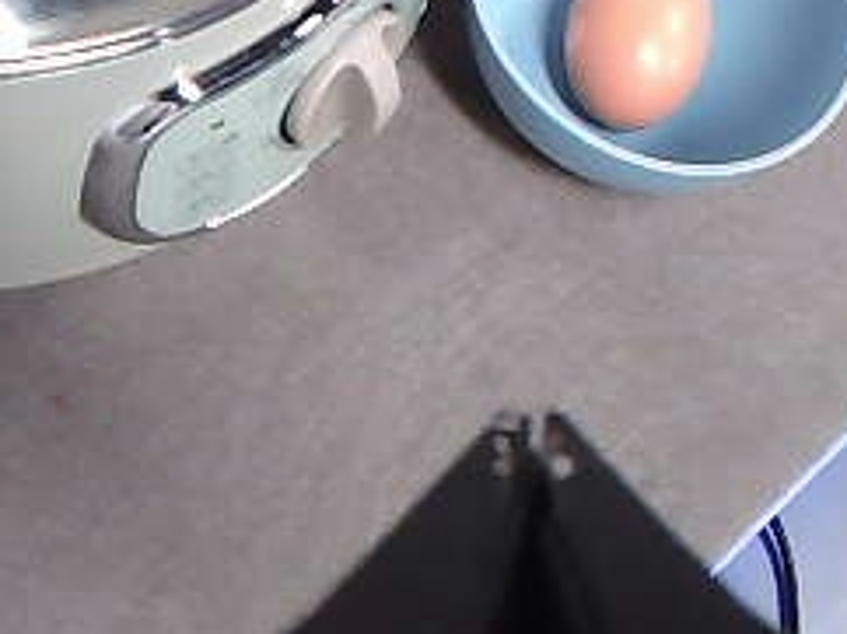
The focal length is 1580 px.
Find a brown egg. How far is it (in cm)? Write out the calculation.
Position in the image: (642, 36)
Edge pixels: (565, 35), (712, 35)
Size in the image = 712 - 565 = 147 px
Real size ≈ 4.3 cm
Depth = focal length · real size / size in the image = 1580 · 4.3 / 147 = 46.2 cm
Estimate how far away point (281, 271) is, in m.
0.442
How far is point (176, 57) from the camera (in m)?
0.323
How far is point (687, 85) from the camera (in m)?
0.465
